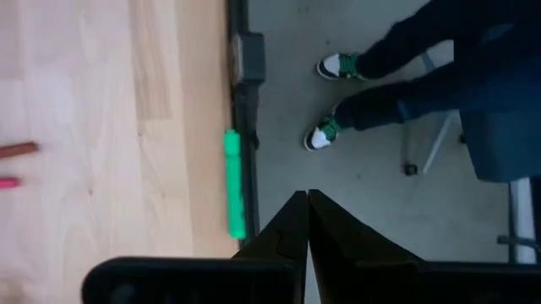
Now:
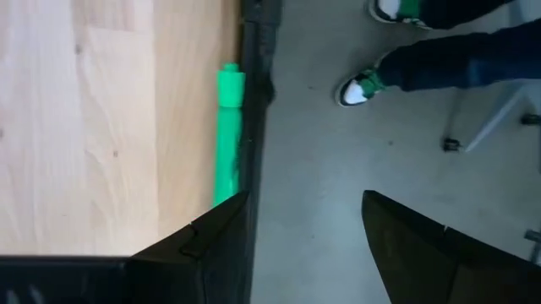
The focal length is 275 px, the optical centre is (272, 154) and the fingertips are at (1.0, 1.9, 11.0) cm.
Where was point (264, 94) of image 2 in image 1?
[251, 141]
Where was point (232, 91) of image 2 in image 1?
[233, 145]
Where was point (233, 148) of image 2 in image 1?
[238, 183]
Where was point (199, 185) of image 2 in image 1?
[218, 211]
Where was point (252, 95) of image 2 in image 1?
[245, 146]
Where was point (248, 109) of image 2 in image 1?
[244, 155]
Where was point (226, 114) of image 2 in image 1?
[230, 160]
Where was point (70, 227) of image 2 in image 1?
[133, 251]
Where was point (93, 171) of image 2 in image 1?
[149, 209]
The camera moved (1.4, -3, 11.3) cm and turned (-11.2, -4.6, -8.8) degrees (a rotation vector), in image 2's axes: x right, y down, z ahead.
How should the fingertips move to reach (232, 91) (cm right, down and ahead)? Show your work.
In image 1: (233, 145)
Lens distortion: small
Without the rotation = (233, 145) rotated by (11.2, 4.6, 8.8) degrees = (261, 86)
Parallax in x = 261 − 232 = 29 px
Pixels from centre = 261 − 272 = -11 px
Depth = (focal length × move right − pixels from centre × move ahead) ÷ parallax = (275 × 1.4 − (-11) × 11.3) ÷ 29 = (385 − (-124.3)) ÷ 29 = 509.3 ÷ 29 = 17.6 cm
Right of the camera = (x − centre x) × depth ÷ focal length = (232 − 272) × 17.6 ÷ 275 = -2.6 cm
Down from the camera = (y − centre y) × depth ÷ focal length = (91 − 154) × 17.6 ÷ 275 = -4.0 cm
Offset = (right, down, depth) − fingertips = (-2.6, -4.0, 17.6) − (1.0, 1.9, 11.0) = (-3.6, -5.9, 6.6) cm
Between the fingers? no
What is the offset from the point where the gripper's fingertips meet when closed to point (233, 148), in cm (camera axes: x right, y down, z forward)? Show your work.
In image 1: (238, 183)
Lens distortion: small
Without the rotation = (238, 183) rotated by (11.2, 4.6, 8.8) degrees = (260, 125)
Parallax in x = 260 − 233 = 27 px
Pixels from centre = 260 − 272 = -12 px
Depth = (focal length × move right − pixels from centre × move ahead) ÷ parallax = (275 × 1.4 − (-12) × 11.3) ÷ 27 = (385 − (-135.6)) ÷ 27 = 520.6 ÷ 27 = 19.3 cm
Right of the camera = (x − centre x) × depth ÷ focal length = (233 − 272) × 19.3 ÷ 275 = -2.7 cm
Down from the camera = (y − centre y) × depth ÷ focal length = (148 − 154) × 19.3 ÷ 275 = -0.4 cm
Offset = (right, down, depth) − fingertips = (-2.7, -0.4, 19.3) − (1.0, 1.9, 11.0) = (-3.7, -2.3, 8.3) cm
Between the fingers? no
